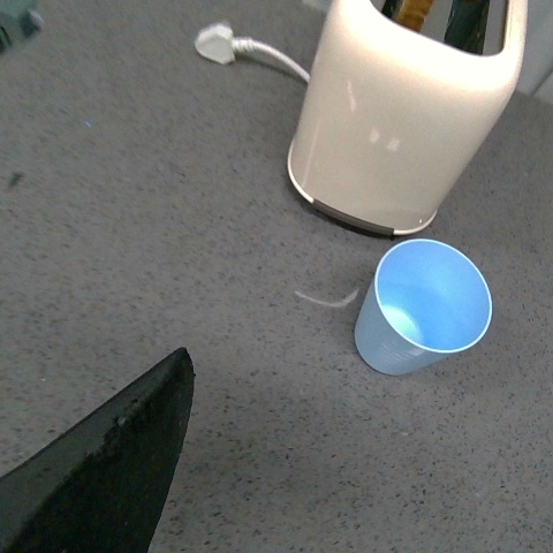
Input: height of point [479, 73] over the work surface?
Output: 6.3 inches
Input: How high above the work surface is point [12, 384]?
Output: 0.0 inches
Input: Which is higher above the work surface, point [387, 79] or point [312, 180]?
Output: point [387, 79]
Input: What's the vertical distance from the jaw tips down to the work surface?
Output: 8.4 inches
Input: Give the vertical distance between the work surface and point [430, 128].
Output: 4.9 inches
